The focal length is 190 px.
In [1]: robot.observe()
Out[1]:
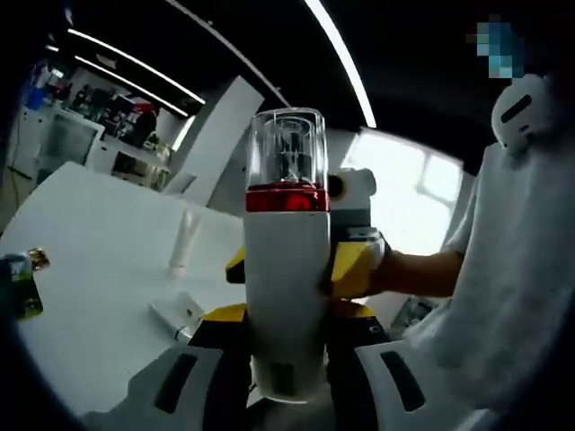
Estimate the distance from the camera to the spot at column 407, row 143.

approx. 2.27 meters

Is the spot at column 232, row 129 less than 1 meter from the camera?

no

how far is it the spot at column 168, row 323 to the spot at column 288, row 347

approx. 0.29 meters

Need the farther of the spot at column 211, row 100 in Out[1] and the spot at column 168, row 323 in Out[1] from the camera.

the spot at column 211, row 100 in Out[1]

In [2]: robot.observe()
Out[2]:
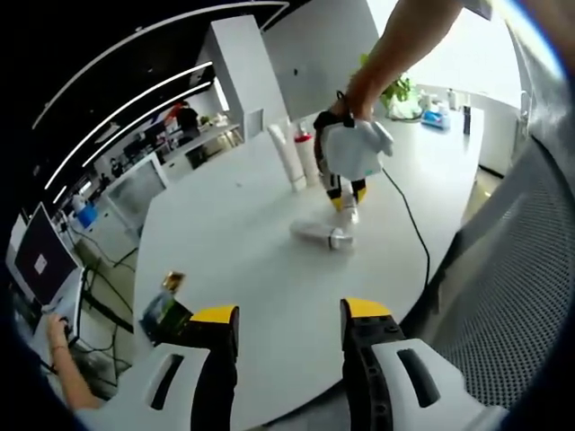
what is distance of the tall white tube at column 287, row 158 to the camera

approx. 0.42 meters

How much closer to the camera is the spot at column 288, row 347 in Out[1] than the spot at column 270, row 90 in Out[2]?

2.43 meters

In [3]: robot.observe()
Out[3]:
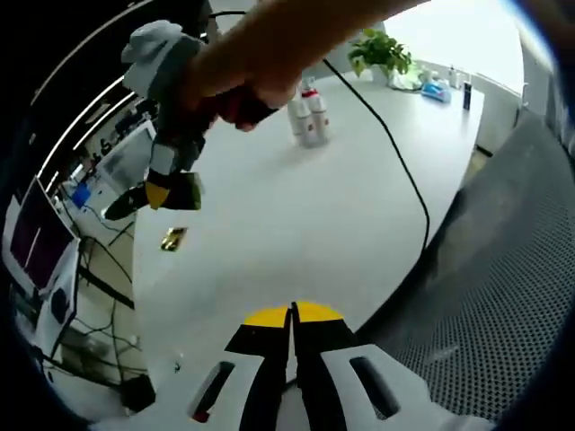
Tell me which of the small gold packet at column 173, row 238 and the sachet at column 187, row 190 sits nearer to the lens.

the sachet

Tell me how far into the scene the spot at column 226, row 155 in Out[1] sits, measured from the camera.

approx. 2.92 meters

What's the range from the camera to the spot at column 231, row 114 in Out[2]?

approx. 2.82 meters

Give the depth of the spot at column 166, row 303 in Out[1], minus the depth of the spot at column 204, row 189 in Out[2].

-0.40 meters

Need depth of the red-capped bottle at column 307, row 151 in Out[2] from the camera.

approx. 0.42 meters

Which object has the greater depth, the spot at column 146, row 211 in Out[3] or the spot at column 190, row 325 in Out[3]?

the spot at column 146, row 211 in Out[3]

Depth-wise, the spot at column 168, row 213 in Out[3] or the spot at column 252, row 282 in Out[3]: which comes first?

the spot at column 252, row 282 in Out[3]

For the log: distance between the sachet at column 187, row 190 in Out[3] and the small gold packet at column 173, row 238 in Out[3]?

approx. 0.23 meters

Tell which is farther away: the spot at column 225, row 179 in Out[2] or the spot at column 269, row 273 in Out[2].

the spot at column 225, row 179 in Out[2]

